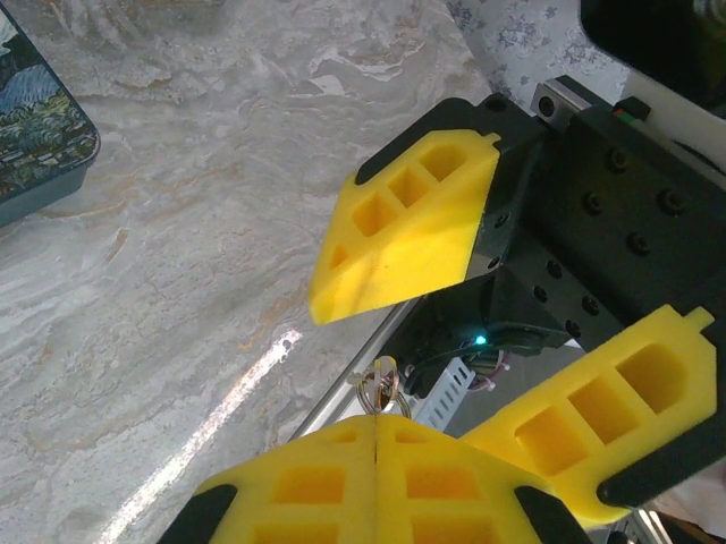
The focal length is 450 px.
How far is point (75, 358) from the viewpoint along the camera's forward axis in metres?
0.278

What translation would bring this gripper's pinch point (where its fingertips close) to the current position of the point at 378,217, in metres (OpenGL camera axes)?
(0.001, 0.050, -0.031)

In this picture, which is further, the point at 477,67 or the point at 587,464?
the point at 477,67

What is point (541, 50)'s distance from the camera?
56.1 centimetres

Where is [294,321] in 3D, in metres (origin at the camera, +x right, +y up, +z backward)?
(-0.062, -0.041, -0.373)

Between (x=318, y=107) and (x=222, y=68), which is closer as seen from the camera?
(x=222, y=68)

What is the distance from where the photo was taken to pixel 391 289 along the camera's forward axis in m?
0.131

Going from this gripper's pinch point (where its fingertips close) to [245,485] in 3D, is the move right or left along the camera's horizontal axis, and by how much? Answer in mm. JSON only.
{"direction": "left", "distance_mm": 19}

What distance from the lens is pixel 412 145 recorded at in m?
0.122

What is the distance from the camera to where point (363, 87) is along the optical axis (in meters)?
0.443

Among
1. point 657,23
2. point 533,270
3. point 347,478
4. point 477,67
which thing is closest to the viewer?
point 347,478

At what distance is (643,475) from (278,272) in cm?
31.7

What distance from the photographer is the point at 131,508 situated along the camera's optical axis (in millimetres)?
288

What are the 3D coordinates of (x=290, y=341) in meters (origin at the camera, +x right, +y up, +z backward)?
(-0.064, -0.057, -0.369)

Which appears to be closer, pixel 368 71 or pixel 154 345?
pixel 154 345

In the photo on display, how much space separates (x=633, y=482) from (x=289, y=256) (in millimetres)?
322

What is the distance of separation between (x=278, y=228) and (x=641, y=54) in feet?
1.005

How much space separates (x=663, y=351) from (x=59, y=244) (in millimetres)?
320

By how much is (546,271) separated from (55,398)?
0.290 metres

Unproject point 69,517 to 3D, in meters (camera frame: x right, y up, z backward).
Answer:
(-0.182, -0.149, -0.268)

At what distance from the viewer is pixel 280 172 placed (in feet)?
1.239

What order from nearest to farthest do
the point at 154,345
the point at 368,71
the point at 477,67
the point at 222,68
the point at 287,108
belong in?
the point at 154,345 < the point at 222,68 < the point at 287,108 < the point at 368,71 < the point at 477,67

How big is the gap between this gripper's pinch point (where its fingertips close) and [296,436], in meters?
0.295

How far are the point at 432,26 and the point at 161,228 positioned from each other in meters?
0.392

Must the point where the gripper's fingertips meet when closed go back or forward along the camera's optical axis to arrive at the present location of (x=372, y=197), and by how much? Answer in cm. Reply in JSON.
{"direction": "forward", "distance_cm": 2.7}

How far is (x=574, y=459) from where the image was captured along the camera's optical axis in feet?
0.277

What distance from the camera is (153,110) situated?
0.320 metres
